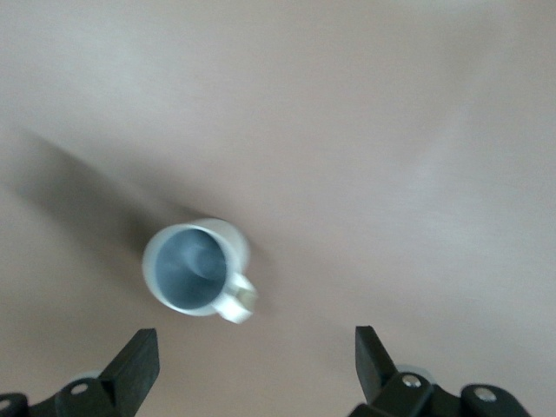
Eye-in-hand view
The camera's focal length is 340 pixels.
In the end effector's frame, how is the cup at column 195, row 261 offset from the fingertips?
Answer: You'd move 3.2 in to the left, 0.9 in down and 8.4 in forward.
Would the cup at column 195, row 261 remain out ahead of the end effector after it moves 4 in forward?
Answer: Yes
